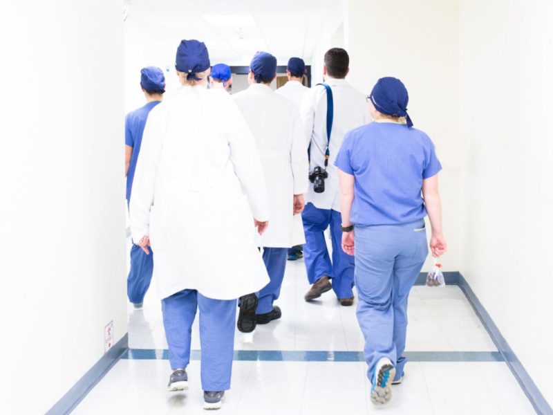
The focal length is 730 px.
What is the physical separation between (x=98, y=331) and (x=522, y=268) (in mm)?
1857

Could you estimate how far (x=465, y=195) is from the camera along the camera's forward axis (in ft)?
15.3

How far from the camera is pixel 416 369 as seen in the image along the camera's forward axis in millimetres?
3338

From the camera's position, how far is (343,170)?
298 centimetres

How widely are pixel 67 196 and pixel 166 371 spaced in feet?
3.27

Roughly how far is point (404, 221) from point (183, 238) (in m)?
0.87

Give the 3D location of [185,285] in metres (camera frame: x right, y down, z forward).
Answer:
(-0.36, 0.31, 2.91)

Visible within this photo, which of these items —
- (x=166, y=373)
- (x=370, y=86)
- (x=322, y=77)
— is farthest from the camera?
(x=322, y=77)

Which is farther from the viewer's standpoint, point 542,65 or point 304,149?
point 304,149

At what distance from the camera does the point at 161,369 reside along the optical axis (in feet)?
11.0

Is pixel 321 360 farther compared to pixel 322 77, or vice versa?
pixel 322 77

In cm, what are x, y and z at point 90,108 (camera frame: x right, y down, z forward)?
(-79, -42, 311)

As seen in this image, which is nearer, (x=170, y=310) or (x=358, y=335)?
(x=170, y=310)

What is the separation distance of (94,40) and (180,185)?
0.84 metres

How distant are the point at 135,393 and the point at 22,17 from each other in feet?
5.20

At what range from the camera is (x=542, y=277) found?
109 inches

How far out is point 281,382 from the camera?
3.19 metres

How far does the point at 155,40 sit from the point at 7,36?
7316 millimetres

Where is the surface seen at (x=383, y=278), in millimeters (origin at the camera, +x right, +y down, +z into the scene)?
(433, 285, 2938)

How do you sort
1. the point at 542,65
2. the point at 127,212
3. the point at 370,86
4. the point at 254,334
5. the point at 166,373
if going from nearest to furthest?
1. the point at 542,65
2. the point at 166,373
3. the point at 254,334
4. the point at 370,86
5. the point at 127,212

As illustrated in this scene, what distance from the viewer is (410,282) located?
3.02m

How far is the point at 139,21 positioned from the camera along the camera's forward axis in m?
8.52

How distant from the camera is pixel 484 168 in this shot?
4051mm
